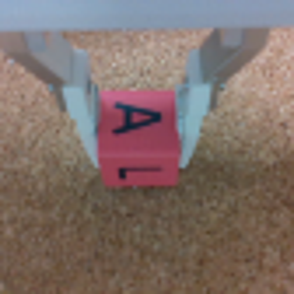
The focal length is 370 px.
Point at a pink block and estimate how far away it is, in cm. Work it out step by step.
Position in the image: (138, 141)
Edges: (99, 138), (176, 138)
Size in pixels = 176 − 99 = 77 px
Actual size ≈ 3.3 cm
Distance = focal length × actual size ÷ size in pixels = 370 × 3.3 ÷ 77 = 15.9 cm
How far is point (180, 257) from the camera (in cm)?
16.2
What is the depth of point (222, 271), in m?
0.157
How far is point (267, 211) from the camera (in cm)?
16.7
